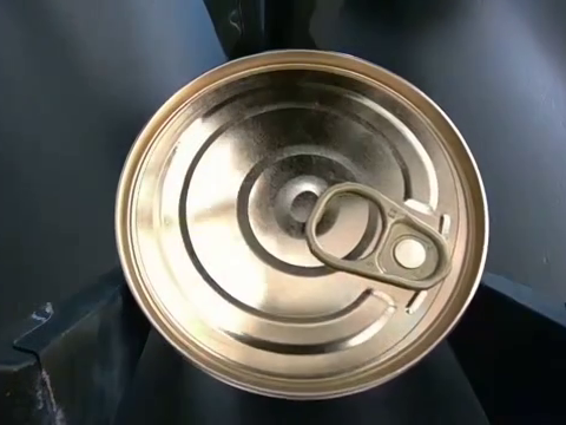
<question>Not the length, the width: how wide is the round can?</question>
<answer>3.0 in</answer>
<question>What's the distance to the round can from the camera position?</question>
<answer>3.6 in</answer>
